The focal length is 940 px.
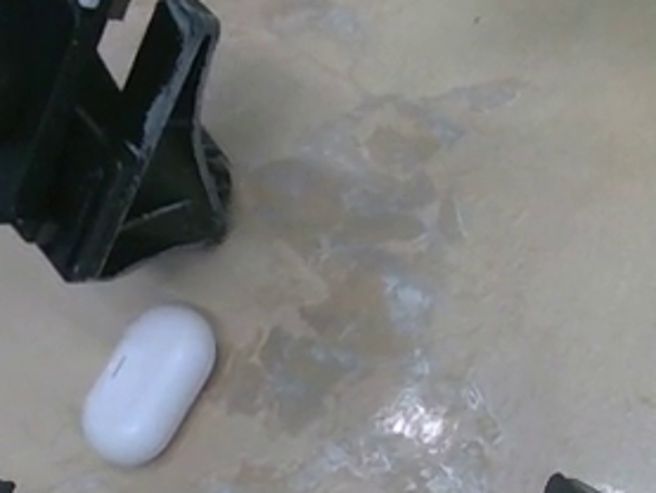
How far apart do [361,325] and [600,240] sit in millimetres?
92

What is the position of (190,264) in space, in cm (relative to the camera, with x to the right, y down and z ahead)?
(-5.8, 0.8, 39.3)

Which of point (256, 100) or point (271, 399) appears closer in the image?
point (271, 399)

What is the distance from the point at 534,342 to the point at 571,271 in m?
0.03

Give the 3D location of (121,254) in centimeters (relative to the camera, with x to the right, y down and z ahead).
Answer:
(-7.4, 0.3, 33.7)

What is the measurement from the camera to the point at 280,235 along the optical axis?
15.16 inches

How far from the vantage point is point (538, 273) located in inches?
13.58

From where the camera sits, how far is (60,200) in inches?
12.27

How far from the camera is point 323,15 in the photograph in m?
0.42

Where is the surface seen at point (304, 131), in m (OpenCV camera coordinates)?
(-0.010, -0.047, 0.402)

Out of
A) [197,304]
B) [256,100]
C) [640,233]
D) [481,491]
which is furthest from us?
[256,100]

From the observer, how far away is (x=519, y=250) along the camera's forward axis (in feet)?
1.15

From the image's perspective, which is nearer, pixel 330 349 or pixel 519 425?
pixel 519 425

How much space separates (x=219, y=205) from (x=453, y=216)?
9.1 cm

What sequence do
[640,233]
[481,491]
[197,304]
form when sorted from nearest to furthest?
[481,491], [640,233], [197,304]

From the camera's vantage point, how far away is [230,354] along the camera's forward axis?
36.9cm

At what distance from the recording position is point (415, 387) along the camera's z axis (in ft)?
1.12

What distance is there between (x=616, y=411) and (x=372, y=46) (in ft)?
0.61

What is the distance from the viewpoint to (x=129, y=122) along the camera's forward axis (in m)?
0.30

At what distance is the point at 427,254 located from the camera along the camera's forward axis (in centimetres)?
36.1

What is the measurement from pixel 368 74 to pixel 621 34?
3.95 inches

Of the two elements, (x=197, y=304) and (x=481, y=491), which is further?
(x=197, y=304)

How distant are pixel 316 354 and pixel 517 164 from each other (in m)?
0.10
